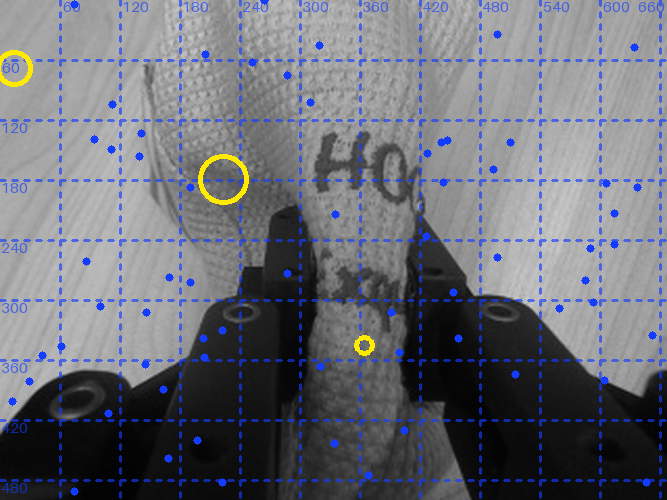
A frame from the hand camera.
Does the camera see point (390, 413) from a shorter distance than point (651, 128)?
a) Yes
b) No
a
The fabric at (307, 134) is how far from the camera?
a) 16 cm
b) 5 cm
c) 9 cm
c
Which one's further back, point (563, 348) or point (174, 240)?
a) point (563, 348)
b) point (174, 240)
b
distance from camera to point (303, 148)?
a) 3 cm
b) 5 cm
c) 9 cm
c
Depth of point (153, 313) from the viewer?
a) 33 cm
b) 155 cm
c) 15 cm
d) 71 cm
c
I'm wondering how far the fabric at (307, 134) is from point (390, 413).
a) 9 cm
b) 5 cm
b
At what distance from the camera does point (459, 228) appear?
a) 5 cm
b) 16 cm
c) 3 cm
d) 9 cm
b
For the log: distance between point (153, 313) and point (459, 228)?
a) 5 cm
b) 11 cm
b
